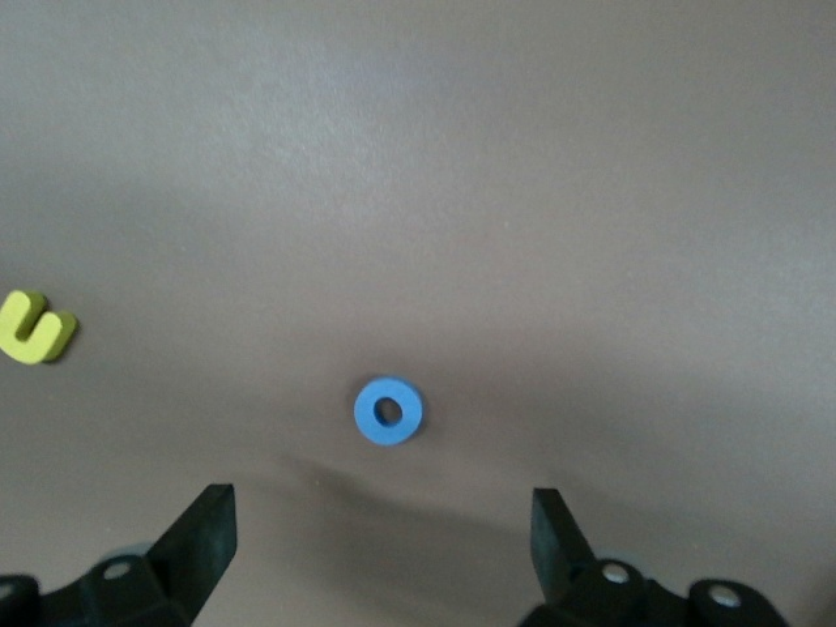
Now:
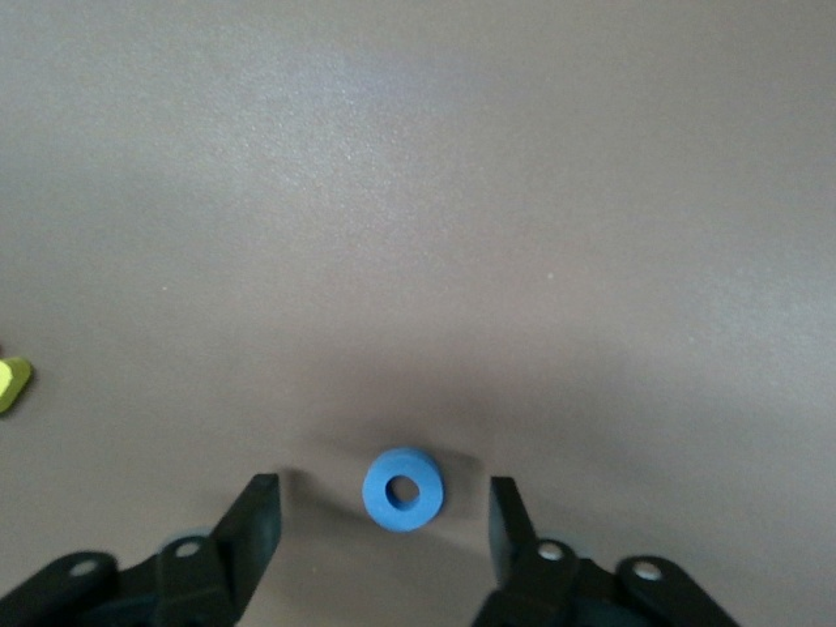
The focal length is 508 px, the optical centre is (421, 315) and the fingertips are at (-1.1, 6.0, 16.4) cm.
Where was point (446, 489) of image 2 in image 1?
[425, 408]
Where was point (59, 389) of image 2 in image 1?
[99, 339]
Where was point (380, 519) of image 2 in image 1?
[369, 434]
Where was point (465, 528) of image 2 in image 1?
[442, 444]
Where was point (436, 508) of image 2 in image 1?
[416, 425]
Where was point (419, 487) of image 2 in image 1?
[402, 407]
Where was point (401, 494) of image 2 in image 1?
[386, 413]
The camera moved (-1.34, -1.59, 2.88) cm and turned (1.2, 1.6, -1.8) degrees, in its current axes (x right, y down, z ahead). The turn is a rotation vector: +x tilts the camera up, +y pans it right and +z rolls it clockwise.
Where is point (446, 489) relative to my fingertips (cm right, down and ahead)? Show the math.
Same point in image 1: (425, 408)
Lens distortion: small
Corrected for the turn = (425, 408) rotated by (-1.2, -1.6, 1.8) degrees = (408, 419)
Disparity in y = 419 - 489 = -70 px
Pixels from centre = 419 - 315 = 104 px
Depth = (focal length × move down - pixels from centre × move ahead) / disparity = (508 × (-1.59) - 104 × 2.88) / (-70) = (-807.72 - 299.52) / (-70) = -1107.24 / (-70) = 15.8 cm
Right of the camera = (x - centre x) × depth / focal length = (446 - 421) × 15.8 / 508 = 0.8 cm
Down from the camera = (y - centre y) × depth / focal length = (489 - 315) × 15.8 / 508 = 5.4 cm
From the fingertips = (right, down, depth) - fingertips = (0.8, 5.4, 15.8) - (-1.1, 6.0, 16.4) = (1.9, -0.6, -0.6) cm
Between the fingers? yes
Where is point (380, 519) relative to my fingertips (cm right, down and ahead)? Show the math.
Same point in image 1: (369, 434)
Lens distortion: small
Corrected for the turn = (369, 434) rotated by (-1.2, -1.6, 1.8) degrees = (350, 444)
Disparity in y = 444 - 519 = -75 px
Pixels from centre = 444 - 315 = 129 px
Depth = (focal length × move down - pixels from centre × move ahead) / disparity = (508 × (-1.59) - 129 × 2.88) / (-75) = (-807.72 - 371.52) / (-75) = -1179.24 / (-75) = 15.7 cm
Right of the camera = (x - centre x) × depth / focal length = (380 - 421) × 15.7 / 508 = -1.3 cm
Down from the camera = (y - centre y) × depth / focal length = (519 - 315) × 15.7 / 508 = 6.3 cm
From the fingertips = (right, down, depth) - fingertips = (-1.3, 6.3, 15.7) - (-1.1, 6.0, 16.4) = (-0.2, 0.3, -0.7) cm
Between the fingers? yes
